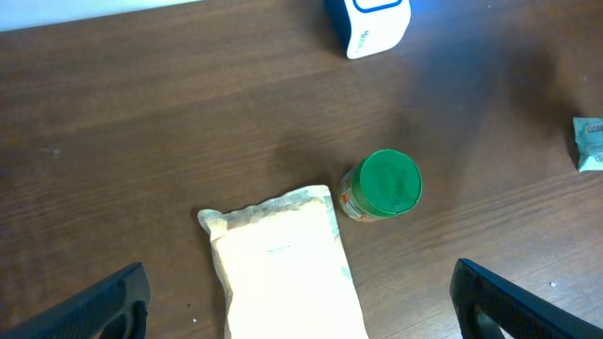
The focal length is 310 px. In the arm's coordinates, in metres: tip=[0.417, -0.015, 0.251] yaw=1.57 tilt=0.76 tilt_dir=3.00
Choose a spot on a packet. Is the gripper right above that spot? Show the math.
Packet: at (279, 255)
Where the gripper would land: (270, 266)
Offset right in the picture ≈ 0.009 m
Offset up in the picture ≈ 0.012 m
Picture right, in the arm's axes = (cos(yaw), sin(yaw)) = (cos(1.57), sin(1.57)) = (0.001, 1.000)
Picture up, in the arm's axes = (-sin(yaw), cos(yaw)) = (-1.000, 0.001)
Move = offset right × picture right + offset up × picture up = 0.009 × (0.001, 1.000) + 0.012 × (-1.000, 0.001) = (-0.012, 0.009) m
New position = tip + move = (0.417, -0.015) + (-0.012, 0.009) = (0.405, -0.006) m
Length of the move = √((-0.012)² + 0.009²) = 0.015 m
Lined up (within 0.02 m)? 0.015 < 0.02, so yes
